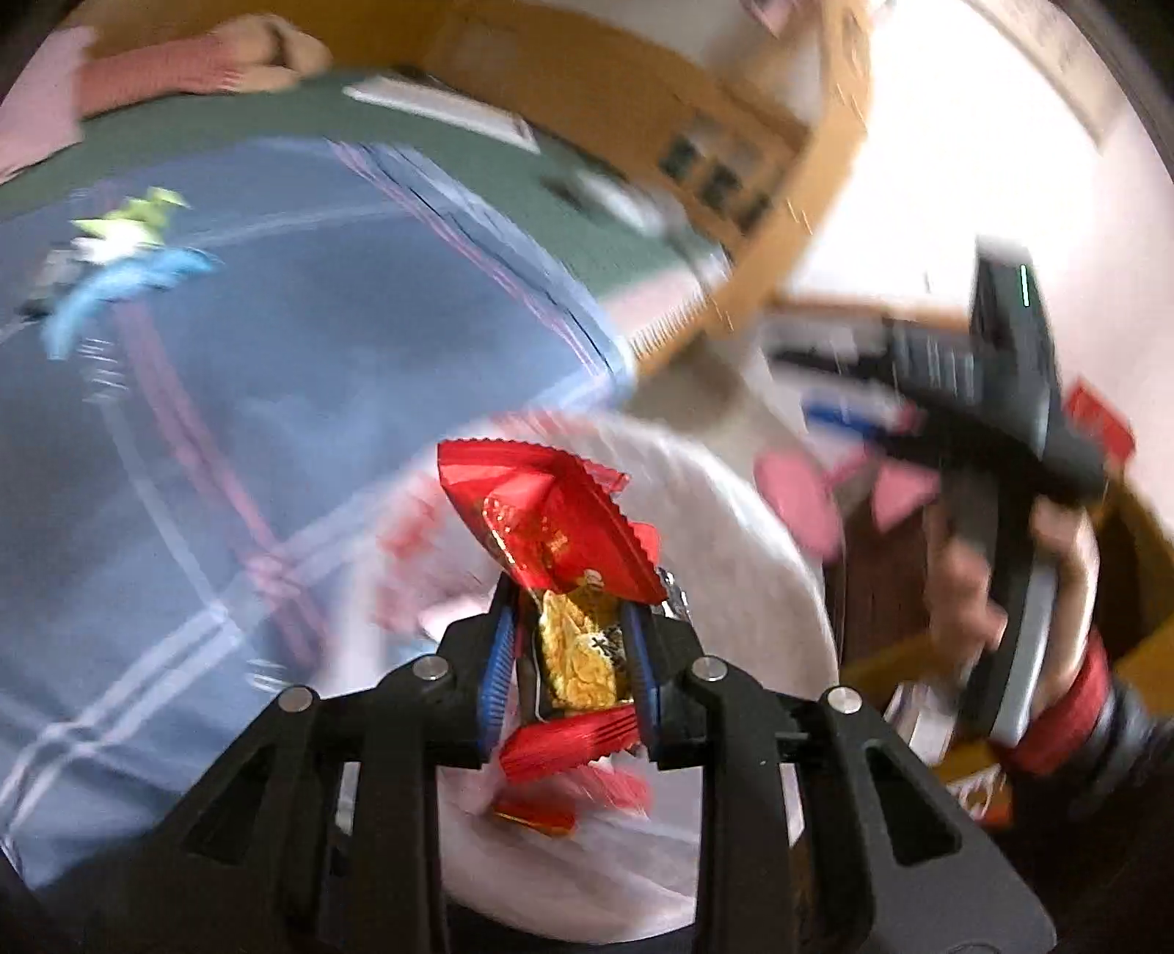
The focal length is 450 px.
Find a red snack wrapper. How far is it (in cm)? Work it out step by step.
Position in the image: (546, 522)
Opposite edges: (545, 591), (558, 449)
Size in the image = sqrt((558 - 545)**2 + (591 - 449)**2) = 143 px
Actual size ~ 3.3 cm
Distance = focal length * actual size / size in the image = 450 * 3.3 / 143 = 10.4 cm
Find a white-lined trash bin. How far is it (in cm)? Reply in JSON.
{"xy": [742, 529], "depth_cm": 27.3}
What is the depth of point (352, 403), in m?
0.247
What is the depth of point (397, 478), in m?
0.236
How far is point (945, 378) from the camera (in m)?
0.115
